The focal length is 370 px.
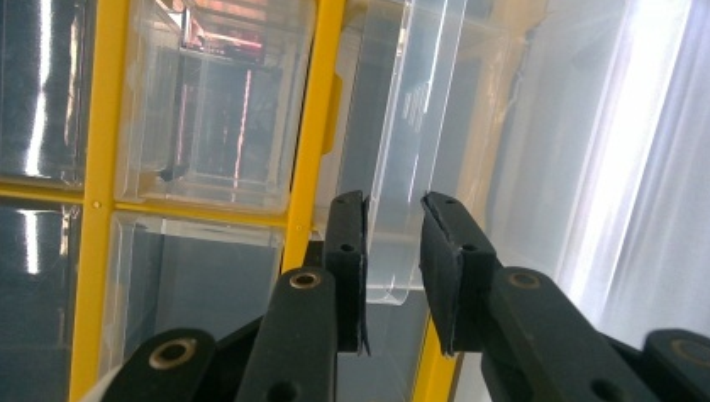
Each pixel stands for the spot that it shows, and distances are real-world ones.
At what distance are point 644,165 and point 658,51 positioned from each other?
0.043 metres

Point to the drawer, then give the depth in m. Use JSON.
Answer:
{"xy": [404, 168], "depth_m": 0.090}

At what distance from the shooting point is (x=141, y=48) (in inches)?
6.49

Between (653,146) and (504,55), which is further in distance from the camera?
(504,55)

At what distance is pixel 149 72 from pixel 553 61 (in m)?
0.197

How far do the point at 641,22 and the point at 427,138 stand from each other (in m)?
0.124

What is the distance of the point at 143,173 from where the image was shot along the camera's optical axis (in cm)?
17.4

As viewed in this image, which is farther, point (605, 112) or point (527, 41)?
point (527, 41)

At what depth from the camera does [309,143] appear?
0.190 meters

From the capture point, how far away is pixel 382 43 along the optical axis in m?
0.192

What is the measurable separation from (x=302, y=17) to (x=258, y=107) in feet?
0.165

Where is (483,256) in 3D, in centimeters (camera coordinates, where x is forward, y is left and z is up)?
(7.1, -2.5, -1.1)

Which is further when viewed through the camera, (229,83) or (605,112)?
(229,83)

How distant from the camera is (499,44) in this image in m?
0.203

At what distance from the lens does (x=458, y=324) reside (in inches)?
2.99

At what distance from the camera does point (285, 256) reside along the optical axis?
0.197 m

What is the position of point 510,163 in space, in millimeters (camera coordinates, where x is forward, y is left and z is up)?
(211, -90, 21)

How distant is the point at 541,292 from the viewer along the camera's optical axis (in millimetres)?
65
